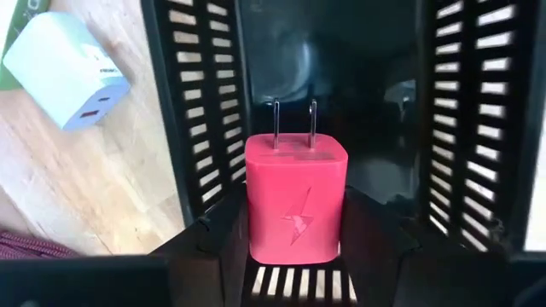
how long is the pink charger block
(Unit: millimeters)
47
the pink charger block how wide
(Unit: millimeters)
31
